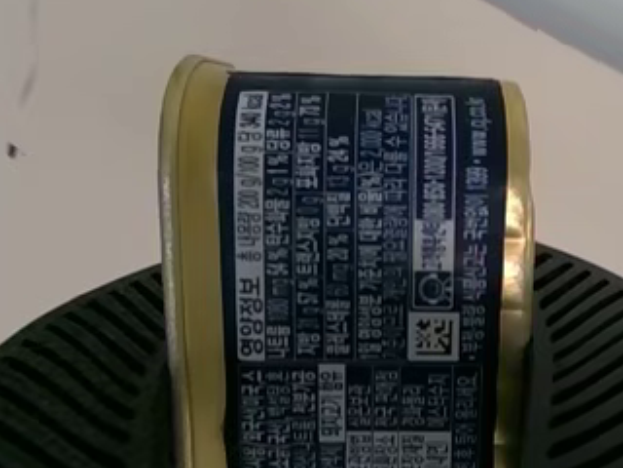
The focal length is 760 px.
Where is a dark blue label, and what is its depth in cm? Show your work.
Location: (363, 186)
Endpoints: (228, 364), (495, 364)
Size in the image = 495 - 228 = 267 px
True size ~ 3.5 cm
Distance from the camera = focal length * true size / size in the image = 760 * 3.5 / 267 = 10.0 cm
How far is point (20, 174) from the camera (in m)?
0.384
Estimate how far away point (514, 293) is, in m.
0.102
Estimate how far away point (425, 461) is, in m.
0.104
